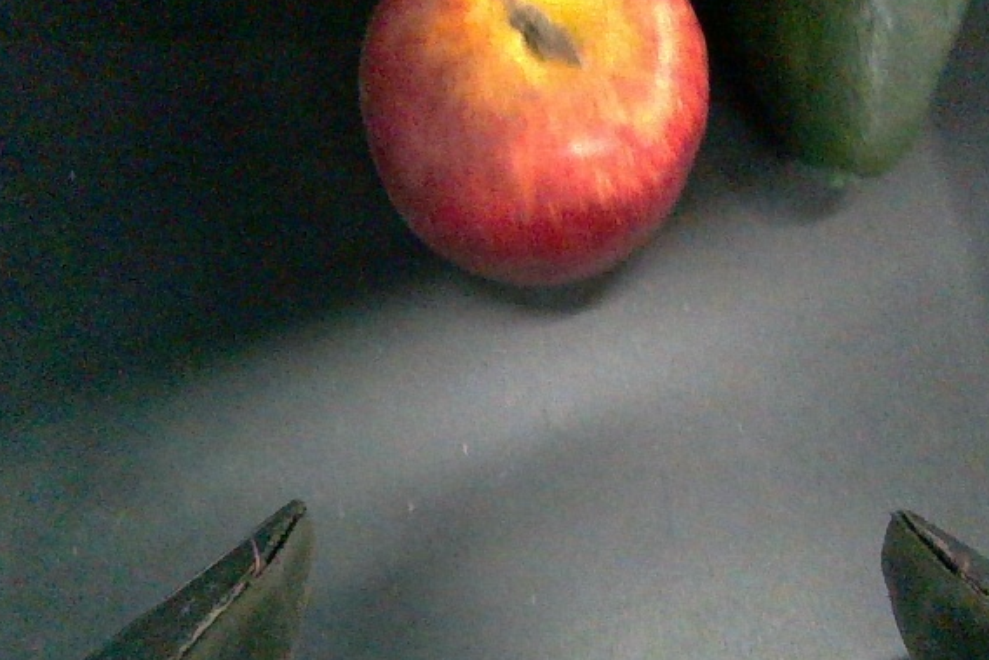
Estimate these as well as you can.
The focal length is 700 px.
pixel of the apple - <535, 107>
